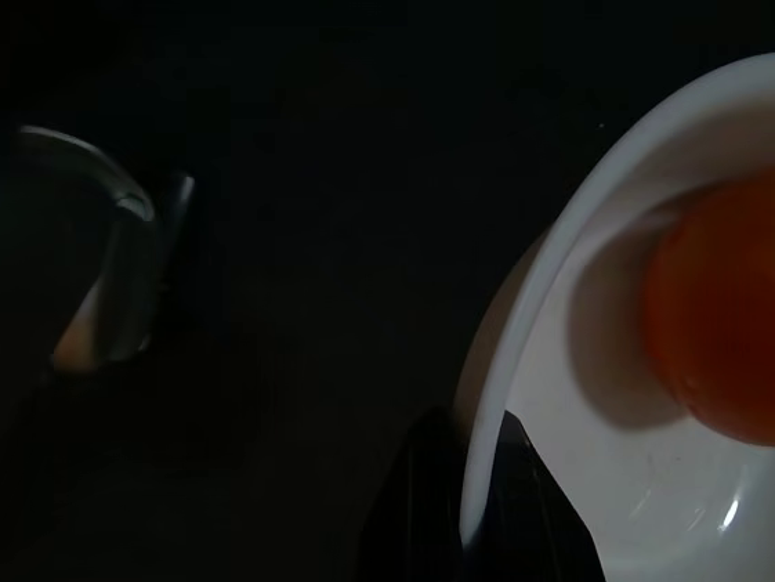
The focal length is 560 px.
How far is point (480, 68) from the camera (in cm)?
31.8
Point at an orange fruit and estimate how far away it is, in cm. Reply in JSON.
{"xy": [748, 303], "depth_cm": 10.7}
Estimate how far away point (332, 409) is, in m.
0.339
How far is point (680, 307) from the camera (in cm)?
11.8
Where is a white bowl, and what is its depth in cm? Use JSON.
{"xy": [630, 458], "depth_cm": 14.2}
